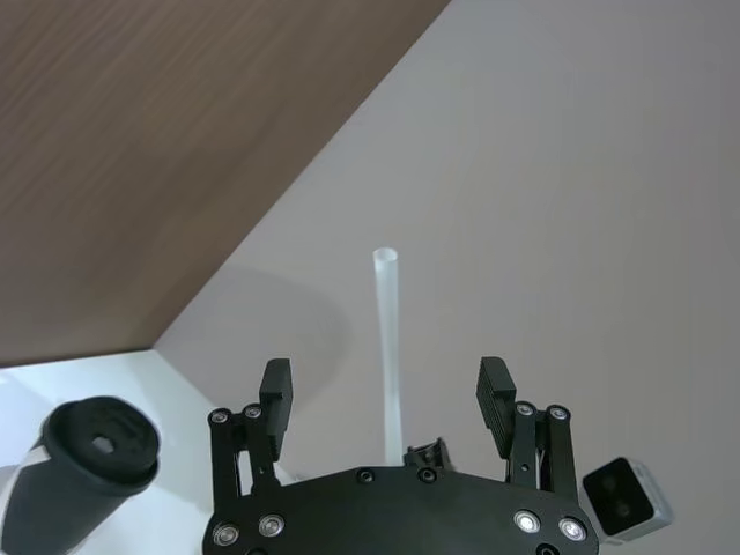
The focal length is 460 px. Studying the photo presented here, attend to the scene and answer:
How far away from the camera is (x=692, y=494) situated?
2.254ft

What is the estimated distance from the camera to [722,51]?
67.6 centimetres

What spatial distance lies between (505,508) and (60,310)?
53.3 cm

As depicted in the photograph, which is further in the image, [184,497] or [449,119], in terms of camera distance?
[449,119]

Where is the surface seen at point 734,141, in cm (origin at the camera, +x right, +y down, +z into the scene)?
(54.1, -20.4, 66.6)

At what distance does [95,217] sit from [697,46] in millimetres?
850

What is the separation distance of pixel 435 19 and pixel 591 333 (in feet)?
1.86

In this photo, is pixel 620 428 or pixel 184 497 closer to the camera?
pixel 184 497

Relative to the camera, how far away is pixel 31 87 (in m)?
0.29

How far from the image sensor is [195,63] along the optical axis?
15.74 inches

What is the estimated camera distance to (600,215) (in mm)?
696

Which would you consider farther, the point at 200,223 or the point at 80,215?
the point at 200,223

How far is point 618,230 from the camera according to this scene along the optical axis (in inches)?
27.16

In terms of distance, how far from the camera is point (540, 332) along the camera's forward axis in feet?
2.33

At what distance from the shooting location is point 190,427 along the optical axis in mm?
656

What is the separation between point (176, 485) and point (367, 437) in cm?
31.8

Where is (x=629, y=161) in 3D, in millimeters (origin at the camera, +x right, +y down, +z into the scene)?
(397, -181, 687)
